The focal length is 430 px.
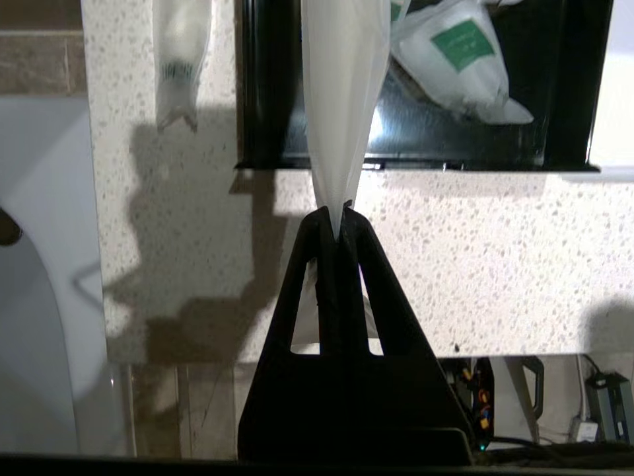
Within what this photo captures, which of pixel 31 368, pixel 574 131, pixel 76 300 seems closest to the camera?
pixel 574 131

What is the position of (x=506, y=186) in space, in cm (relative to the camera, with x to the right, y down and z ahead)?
(13.3, -3.6, 30.8)

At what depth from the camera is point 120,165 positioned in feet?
0.94

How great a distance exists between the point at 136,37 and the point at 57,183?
0.31m

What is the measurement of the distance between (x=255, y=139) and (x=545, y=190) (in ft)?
0.68

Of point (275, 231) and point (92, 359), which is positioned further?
point (92, 359)

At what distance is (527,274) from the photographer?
317 millimetres

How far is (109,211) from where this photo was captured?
0.945 ft

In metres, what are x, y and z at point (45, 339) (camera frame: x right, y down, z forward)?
(-0.576, 0.215, 0.877)

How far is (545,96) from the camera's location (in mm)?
287

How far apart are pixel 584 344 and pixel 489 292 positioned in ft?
0.29

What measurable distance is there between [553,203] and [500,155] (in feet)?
0.19

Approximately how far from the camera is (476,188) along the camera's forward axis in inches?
12.08

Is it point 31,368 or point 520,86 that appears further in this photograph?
point 31,368

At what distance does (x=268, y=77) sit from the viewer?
0.893ft

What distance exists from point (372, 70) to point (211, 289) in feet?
0.68

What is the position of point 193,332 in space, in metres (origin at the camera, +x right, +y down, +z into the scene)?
(-0.090, 0.068, 0.307)

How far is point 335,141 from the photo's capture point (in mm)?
131

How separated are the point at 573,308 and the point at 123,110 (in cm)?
34.9

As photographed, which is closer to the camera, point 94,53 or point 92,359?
point 94,53

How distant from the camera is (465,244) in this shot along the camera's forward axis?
0.31m

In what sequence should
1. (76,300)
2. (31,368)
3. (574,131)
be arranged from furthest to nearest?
(31,368)
(76,300)
(574,131)

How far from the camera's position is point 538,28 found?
280 millimetres
